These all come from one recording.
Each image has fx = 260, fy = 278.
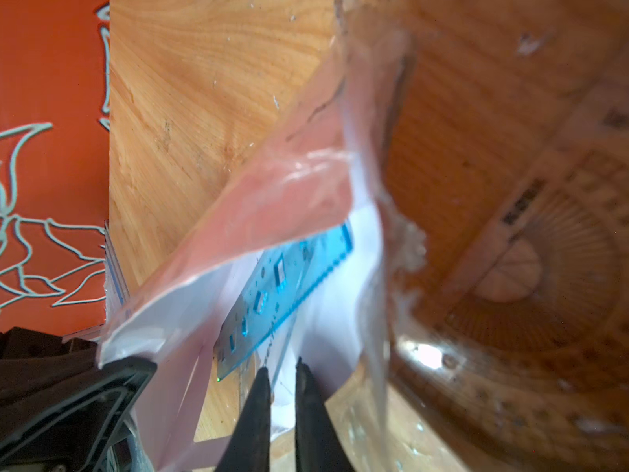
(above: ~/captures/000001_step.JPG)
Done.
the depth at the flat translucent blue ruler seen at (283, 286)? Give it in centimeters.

The camera is 10.5 centimeters from the flat translucent blue ruler seen at (283, 286).

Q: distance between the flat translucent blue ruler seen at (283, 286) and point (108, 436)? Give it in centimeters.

Around 10.9 centimeters.

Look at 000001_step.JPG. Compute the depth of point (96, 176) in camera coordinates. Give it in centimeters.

It's 41.7 centimeters away.

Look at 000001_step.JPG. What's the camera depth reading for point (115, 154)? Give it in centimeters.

It's 34.9 centimeters away.

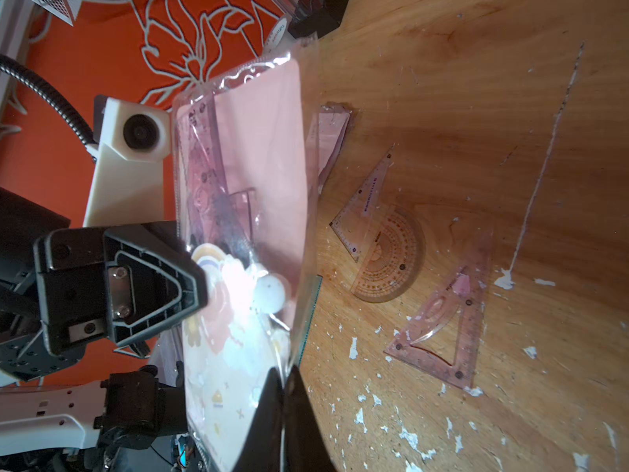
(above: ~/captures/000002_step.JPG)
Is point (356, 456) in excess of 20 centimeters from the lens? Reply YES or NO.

YES

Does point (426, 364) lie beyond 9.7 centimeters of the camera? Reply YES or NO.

YES

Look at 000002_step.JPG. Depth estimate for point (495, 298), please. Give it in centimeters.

It's 21.0 centimeters away.

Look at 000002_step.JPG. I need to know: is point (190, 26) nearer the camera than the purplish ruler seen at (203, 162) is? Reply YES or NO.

NO

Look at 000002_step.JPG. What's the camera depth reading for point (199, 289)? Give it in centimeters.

Roughly 12.3 centimeters.

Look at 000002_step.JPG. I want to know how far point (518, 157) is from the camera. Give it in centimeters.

It's about 22.5 centimeters away.

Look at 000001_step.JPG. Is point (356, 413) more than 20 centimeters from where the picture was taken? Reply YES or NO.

NO

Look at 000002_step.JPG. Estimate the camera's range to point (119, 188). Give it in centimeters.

Its depth is about 14.6 centimeters.

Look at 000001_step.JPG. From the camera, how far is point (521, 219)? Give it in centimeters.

Point (521, 219) sits about 7.1 centimeters away.

